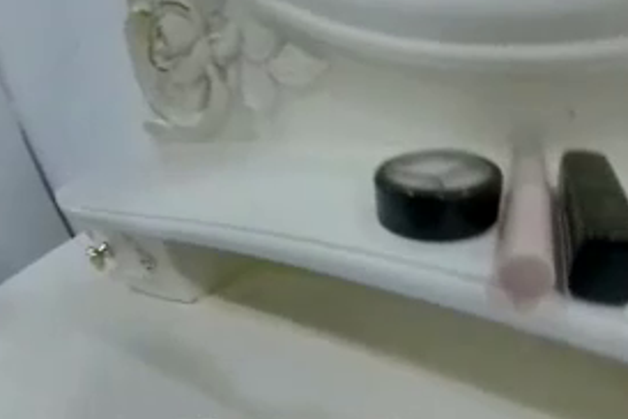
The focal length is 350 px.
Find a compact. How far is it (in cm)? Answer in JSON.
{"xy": [442, 194], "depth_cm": 11.7}
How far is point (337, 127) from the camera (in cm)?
23.4
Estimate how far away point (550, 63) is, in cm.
12.9
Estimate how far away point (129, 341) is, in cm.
24.9
